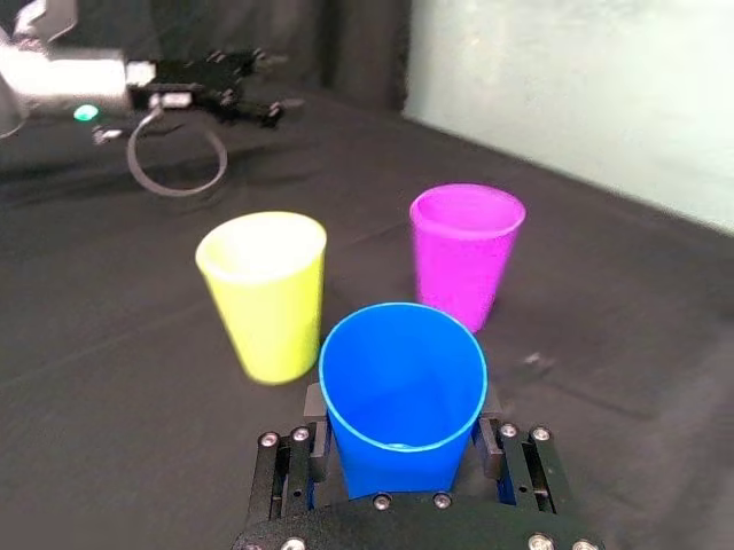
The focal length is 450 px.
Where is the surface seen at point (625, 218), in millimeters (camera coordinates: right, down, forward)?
(241, -61, 426)

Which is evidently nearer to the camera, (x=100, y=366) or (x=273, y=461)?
(x=273, y=461)

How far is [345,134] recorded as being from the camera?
0.619m

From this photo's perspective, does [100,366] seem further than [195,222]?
No

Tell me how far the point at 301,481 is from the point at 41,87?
0.391 m

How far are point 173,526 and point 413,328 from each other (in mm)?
137

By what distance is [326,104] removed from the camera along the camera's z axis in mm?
740

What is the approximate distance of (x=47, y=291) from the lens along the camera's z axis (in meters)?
0.331

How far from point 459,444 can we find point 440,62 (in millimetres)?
960

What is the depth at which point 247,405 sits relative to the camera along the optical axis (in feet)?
0.818

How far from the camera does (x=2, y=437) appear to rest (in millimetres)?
231

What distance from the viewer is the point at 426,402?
0.646ft

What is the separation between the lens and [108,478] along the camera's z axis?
0.214m

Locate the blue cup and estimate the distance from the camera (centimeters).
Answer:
[401,367], 19.0 centimeters

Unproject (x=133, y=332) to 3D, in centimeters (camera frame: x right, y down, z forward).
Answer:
(-15.7, 3.3, 29.6)

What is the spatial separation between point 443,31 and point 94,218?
782 millimetres

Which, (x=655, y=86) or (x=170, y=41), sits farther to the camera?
(x=170, y=41)

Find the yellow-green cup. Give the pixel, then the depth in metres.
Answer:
(265, 293), 0.210 metres

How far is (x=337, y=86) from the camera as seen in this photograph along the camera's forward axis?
3.049 feet
